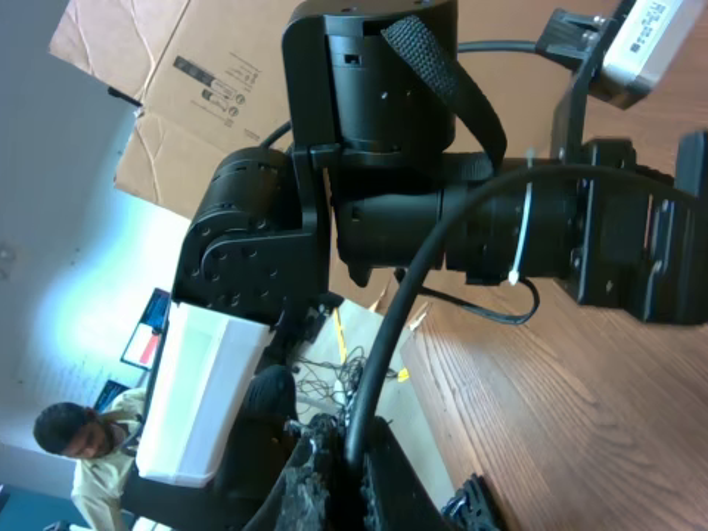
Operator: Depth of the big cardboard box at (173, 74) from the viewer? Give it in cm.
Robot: The big cardboard box at (173, 74) sits about 83.2 centimetres away.
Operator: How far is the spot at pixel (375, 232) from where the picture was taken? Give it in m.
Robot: I'd say 0.223 metres.
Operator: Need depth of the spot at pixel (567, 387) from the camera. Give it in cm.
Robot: 63.8 centimetres.
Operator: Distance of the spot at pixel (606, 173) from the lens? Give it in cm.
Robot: 16.9 centimetres from the camera.
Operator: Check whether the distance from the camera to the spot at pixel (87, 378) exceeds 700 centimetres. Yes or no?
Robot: No
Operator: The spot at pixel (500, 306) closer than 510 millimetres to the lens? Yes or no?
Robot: No
